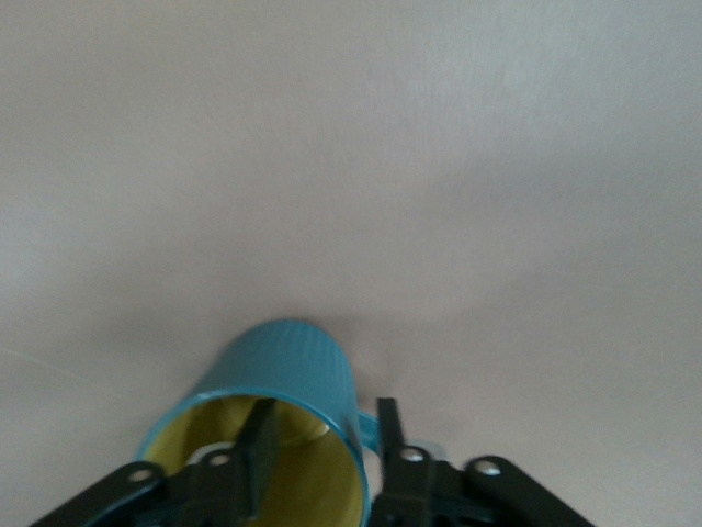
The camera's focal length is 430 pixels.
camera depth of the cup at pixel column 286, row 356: 17.7 cm
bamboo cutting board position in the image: no bamboo cutting board visible
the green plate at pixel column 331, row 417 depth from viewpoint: no green plate in this image
